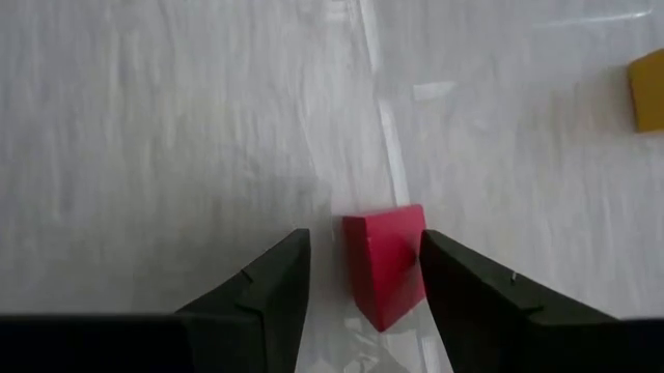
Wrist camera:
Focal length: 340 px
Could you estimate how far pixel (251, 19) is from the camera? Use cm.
12.6 cm
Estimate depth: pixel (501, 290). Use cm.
6.5 cm
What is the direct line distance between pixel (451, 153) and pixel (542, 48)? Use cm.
6.2 cm
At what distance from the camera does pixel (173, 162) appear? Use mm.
118 mm
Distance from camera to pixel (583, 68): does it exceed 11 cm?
yes
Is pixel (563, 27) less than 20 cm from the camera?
yes
